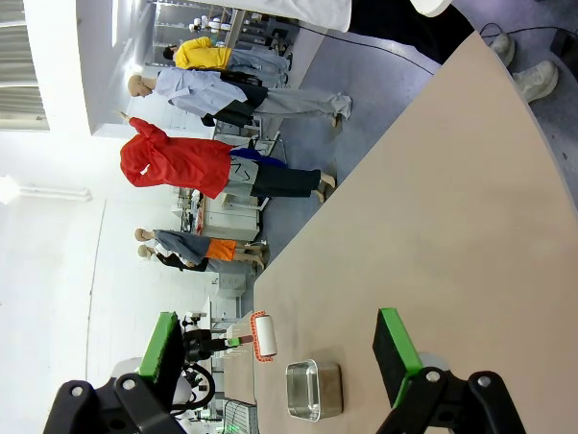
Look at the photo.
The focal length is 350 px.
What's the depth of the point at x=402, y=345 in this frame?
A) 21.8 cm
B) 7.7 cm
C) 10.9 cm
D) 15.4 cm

C) 10.9 cm

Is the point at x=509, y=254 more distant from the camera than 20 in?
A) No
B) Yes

A) No

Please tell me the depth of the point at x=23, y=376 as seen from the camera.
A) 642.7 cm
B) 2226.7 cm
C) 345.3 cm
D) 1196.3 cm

C) 345.3 cm

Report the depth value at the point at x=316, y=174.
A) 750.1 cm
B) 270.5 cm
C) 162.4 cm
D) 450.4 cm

B) 270.5 cm

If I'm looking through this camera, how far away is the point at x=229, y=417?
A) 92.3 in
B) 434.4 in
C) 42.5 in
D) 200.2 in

A) 92.3 in

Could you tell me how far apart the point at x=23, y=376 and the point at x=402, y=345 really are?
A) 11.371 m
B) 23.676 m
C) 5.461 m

C) 5.461 m

